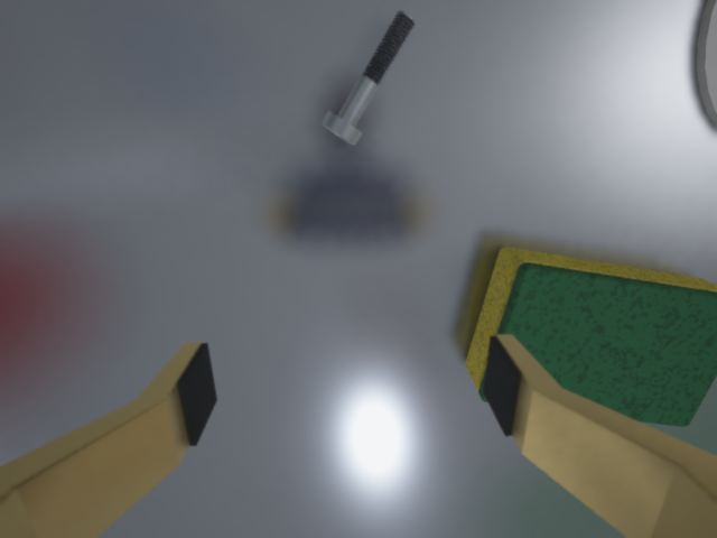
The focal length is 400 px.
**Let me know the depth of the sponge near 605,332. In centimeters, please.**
16.5 centimeters

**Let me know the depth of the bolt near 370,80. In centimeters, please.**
14.5 centimeters

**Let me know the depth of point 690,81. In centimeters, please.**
15.9 centimeters

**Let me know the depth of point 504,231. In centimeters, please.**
17.8 centimeters

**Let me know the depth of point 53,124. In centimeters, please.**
15.8 centimeters

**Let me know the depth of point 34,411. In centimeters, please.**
20.4 centimeters

